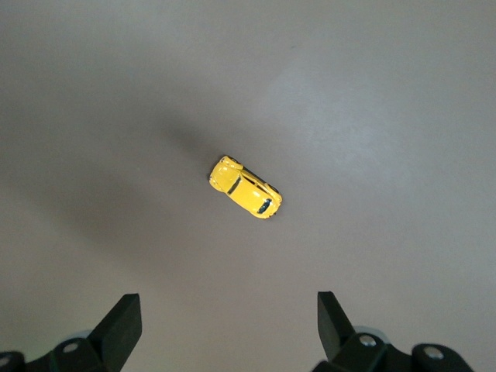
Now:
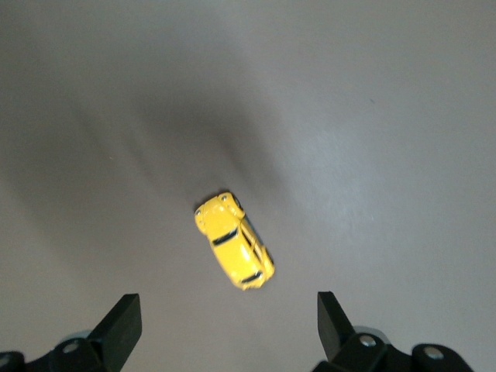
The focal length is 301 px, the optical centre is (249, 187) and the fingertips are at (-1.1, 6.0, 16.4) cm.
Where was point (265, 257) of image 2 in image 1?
[270, 189]
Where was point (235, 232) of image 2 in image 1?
[239, 179]
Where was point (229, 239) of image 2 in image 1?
[237, 185]
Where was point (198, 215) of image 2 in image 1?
[211, 180]
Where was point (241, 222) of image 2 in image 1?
[241, 172]
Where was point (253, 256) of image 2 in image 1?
[259, 190]
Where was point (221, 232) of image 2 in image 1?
[230, 183]
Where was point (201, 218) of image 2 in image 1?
[214, 181]
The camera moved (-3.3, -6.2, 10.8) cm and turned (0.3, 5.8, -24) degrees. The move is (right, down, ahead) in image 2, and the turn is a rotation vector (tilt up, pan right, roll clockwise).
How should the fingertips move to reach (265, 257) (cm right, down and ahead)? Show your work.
Match in image 1: (270, 189)
Lens distortion: small
With the camera's turn undone = (270, 189) rotated by (-0.3, -5.8, 24) degrees = (237, 193)
Disparity in y = 193 - 257 = -64 px
Pixels from centre = 193 - 187 = 6 px
Depth = (focal length × move down - pixels from centre × move ahead) / disparity = (301 × (-6.2) - 6 × 10.8) / (-64) = (-1866.2 - 64.8) / (-64) = -1931 / (-64) = 30.2 cm
Right of the camera = (x - centre x) × depth / focal length = (265 - 249) × 30.2 / 301 = 1.6 cm
Down from the camera = (y - centre y) × depth / focal length = (257 - 187) × 30.2 / 301 = 7.0 cm
From the fingertips = (right, down, depth) - fingertips = (1.6, 7.0, 30.2) - (-1.1, 6.0, 16.4) = (2.7, 1.0, 13.8) cm
If I closed now, would that point be between the fingertips? no
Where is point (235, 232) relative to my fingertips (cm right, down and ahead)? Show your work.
Match in image 1: (239, 179)
Lens distortion: small
With the camera's turn undone = (239, 179) rotated by (-0.3, -5.8, 24) degrees = (213, 171)
Disparity in y = 171 - 232 = -61 px
Pixels from centre = 171 - 187 = -16 px
Depth = (focal length × move down - pixels from centre × move ahead) / disparity = (301 × (-6.2) - (-16) × 10.8) / (-61) = (-1866.2 - (-172.8)) / (-61) = -1693.4 / (-61) = 27.8 cm
Right of the camera = (x - centre x) × depth / focal length = (235 - 249) × 27.8 / 301 = -1.3 cm
Down from the camera = (y - centre y) × depth / focal length = (232 - 187) × 27.8 / 301 = 4.2 cm
From the fingertips = (right, down, depth) - fingertips = (-1.3, 4.2, 27.8) - (-1.1, 6.0, 16.4) = (-0.2, -1.8, 11.4) cm
If I closed now, would that point be between the fingertips? no
